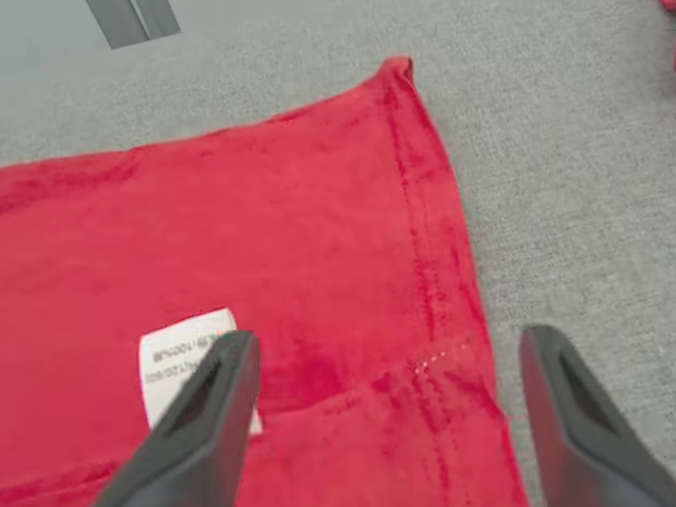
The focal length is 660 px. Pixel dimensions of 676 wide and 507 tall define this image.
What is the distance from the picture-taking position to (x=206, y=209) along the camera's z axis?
9.64 inches

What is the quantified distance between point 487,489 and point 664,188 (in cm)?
11.9

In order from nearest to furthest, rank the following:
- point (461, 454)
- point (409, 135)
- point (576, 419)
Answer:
point (576, 419) → point (461, 454) → point (409, 135)

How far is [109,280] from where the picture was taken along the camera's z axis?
0.229m

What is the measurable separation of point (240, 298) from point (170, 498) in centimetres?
13.8

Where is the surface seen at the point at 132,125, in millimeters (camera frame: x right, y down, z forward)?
(-94, -58, 307)

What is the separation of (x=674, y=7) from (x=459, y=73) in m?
0.098

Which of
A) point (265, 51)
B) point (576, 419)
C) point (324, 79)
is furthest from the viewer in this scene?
point (265, 51)

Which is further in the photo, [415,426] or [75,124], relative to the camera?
[75,124]

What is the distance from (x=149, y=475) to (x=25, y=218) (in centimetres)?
21.6

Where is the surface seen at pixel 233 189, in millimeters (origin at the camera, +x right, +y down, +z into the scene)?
(-39, -24, 250)

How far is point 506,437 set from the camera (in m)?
0.161

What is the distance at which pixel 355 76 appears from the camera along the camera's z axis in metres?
0.296

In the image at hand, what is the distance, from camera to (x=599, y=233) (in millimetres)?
201

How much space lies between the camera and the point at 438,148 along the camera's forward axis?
23.6cm

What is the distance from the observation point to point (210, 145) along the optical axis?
10.70 inches

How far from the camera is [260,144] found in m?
0.266

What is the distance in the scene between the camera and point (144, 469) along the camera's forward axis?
78 mm

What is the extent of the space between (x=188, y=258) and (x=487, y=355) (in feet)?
0.358

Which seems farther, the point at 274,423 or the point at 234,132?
the point at 234,132

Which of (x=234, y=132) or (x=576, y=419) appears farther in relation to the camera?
(x=234, y=132)

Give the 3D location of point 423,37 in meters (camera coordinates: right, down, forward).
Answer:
(0.040, -0.101, 0.312)
